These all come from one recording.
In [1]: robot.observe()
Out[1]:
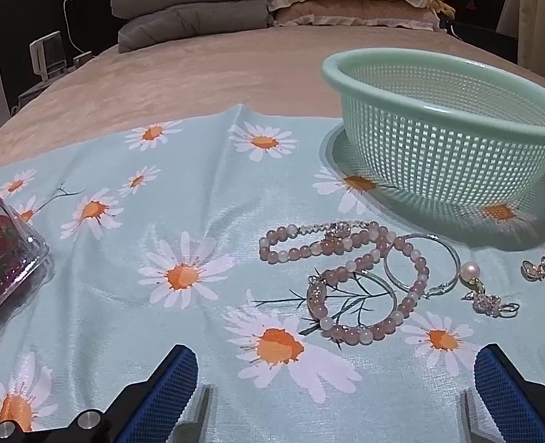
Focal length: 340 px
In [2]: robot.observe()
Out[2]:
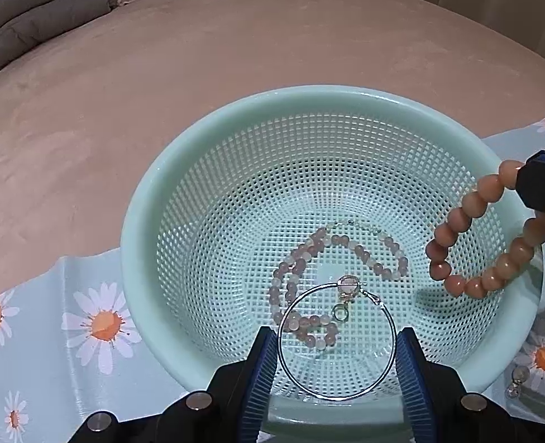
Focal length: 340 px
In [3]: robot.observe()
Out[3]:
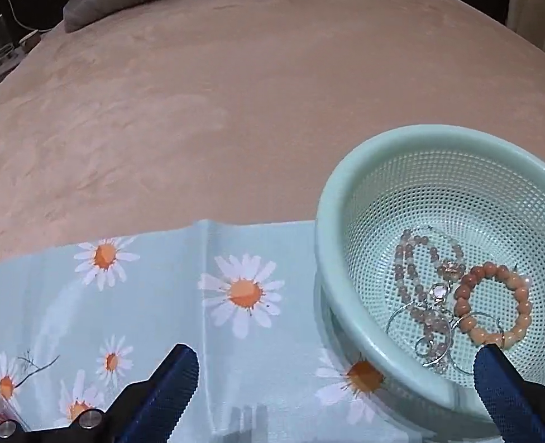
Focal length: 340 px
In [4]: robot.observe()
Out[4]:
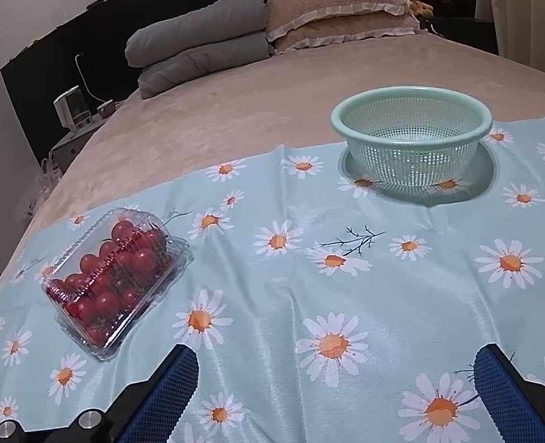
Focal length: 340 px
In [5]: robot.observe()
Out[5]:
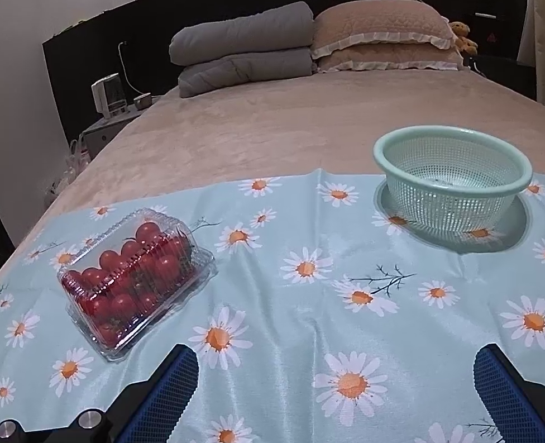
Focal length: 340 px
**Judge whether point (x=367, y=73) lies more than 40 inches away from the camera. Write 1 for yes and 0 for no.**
1

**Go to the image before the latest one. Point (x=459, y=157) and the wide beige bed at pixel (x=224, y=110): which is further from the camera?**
the wide beige bed at pixel (x=224, y=110)

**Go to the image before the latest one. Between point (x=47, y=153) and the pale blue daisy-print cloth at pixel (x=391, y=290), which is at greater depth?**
point (x=47, y=153)

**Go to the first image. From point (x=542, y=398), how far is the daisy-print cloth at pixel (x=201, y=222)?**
7.7 inches

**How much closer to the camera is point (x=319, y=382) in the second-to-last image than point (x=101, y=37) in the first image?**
46.9 inches

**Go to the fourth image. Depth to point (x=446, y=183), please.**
15.1 inches

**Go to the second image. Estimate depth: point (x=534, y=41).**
31.7 inches

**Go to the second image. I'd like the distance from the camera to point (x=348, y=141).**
9.3 inches

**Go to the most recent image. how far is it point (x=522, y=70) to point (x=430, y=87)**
38.8 inches

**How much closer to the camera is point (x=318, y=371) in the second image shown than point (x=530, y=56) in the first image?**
38.7 inches

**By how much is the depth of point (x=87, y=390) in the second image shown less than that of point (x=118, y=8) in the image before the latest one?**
52.2 inches

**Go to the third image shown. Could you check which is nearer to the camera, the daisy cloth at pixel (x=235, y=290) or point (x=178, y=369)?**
point (x=178, y=369)

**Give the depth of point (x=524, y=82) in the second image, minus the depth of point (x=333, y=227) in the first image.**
7.1 inches

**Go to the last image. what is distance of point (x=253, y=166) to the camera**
23.8 inches

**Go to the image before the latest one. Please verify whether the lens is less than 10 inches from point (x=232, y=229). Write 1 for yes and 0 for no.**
0

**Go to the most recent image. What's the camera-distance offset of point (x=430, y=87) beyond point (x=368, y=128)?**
11.8 inches

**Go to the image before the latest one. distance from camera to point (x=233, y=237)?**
15.5 inches

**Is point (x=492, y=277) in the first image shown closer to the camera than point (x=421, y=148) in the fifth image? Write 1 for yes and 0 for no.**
1

